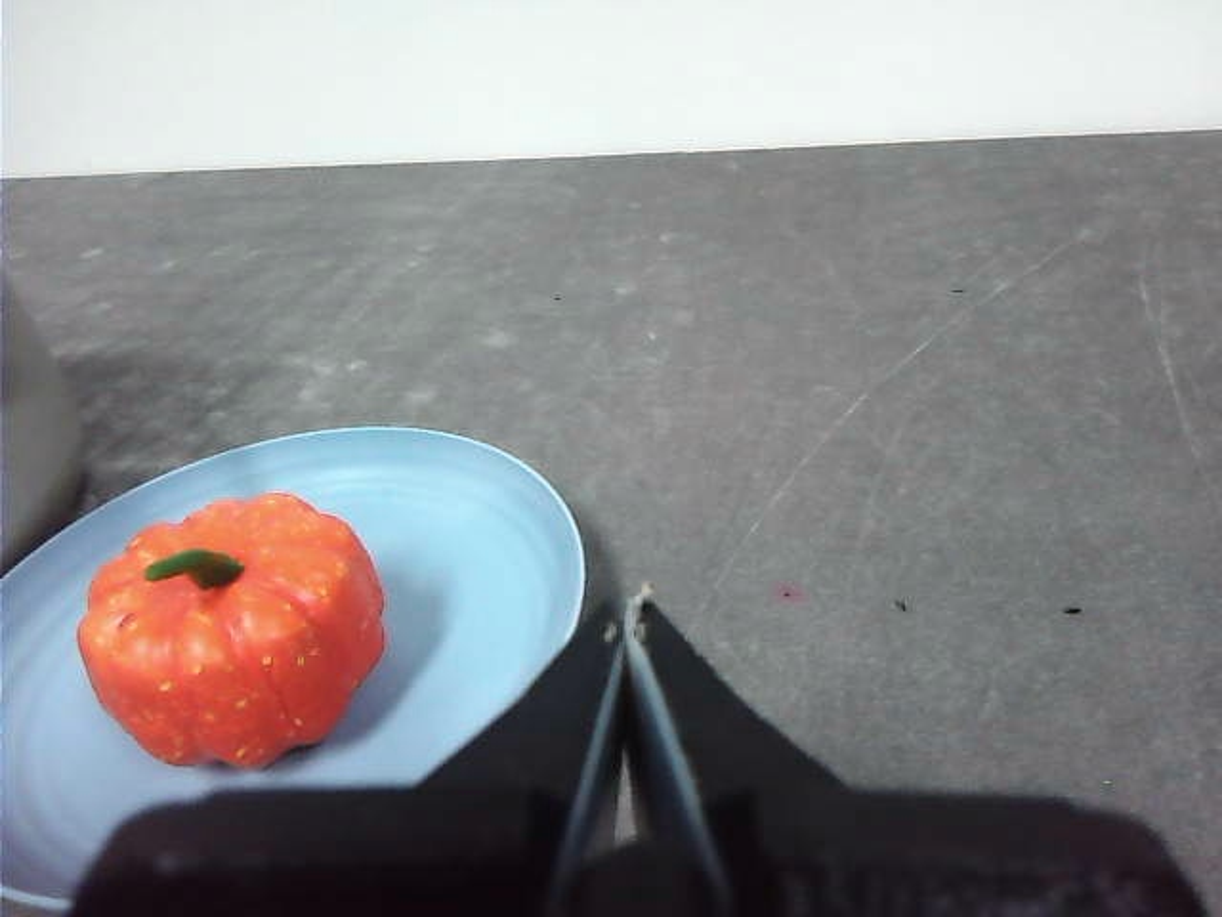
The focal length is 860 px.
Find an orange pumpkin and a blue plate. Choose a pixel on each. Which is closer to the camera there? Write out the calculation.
Orange pumpkin: at (231, 635), depth: about 22.3 cm
Blue plate: at (472, 543), depth: about 32.4 cm
Compare the depths: 22.3 < 32.4
Answer: orange pumpkin
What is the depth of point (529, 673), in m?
0.269
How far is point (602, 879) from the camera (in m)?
0.098
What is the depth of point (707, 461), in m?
0.361
